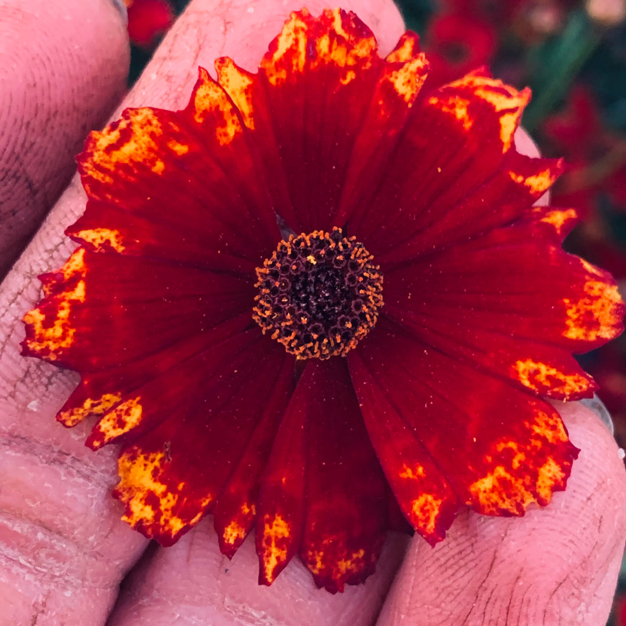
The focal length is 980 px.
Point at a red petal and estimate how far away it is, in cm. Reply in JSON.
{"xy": [339, 482], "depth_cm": 6.8}
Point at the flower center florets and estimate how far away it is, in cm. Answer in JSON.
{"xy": [318, 294], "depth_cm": 6.9}
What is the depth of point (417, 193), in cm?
6.7
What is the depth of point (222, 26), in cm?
7.7
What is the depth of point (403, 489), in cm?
6.6
